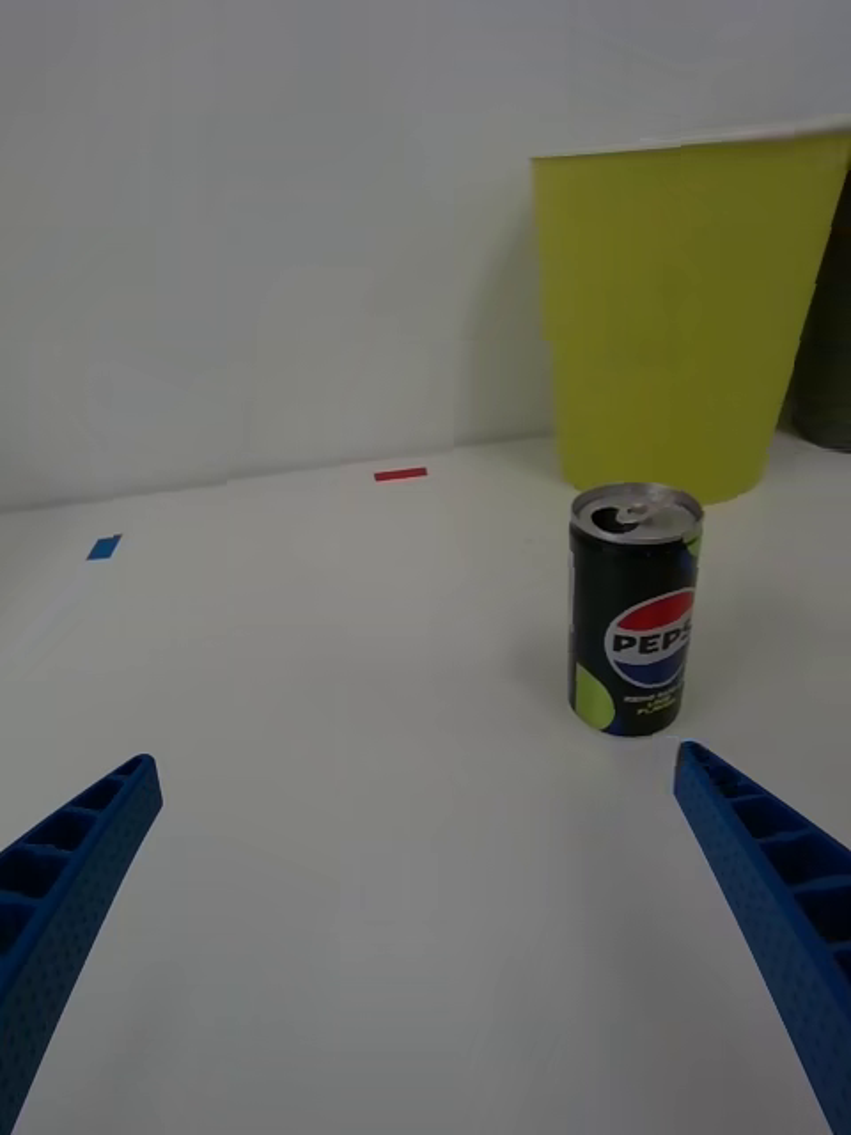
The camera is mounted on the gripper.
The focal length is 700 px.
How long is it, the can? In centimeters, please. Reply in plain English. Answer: It's about 11.1 cm long.
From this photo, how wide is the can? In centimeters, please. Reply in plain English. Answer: About 4.7 cm.
